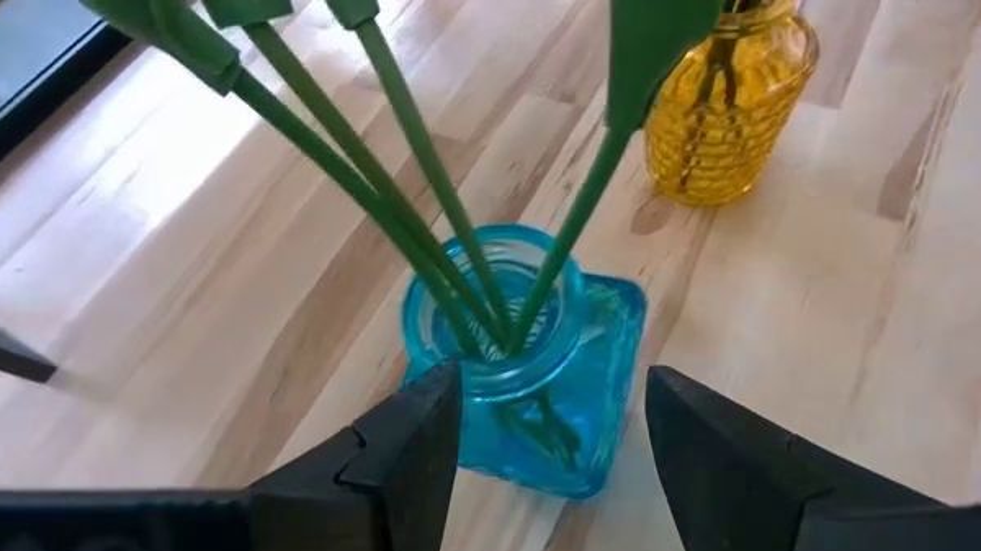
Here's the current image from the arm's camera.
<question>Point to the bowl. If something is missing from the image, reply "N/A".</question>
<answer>N/A</answer>
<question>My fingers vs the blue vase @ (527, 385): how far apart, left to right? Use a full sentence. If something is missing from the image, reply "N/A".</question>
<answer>The lateral move that lines the hand up with the blue vase @ (527, 385) is 0.7 centimeters left.</answer>
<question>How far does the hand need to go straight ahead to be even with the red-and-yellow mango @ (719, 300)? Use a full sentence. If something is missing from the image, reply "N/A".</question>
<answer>N/A</answer>
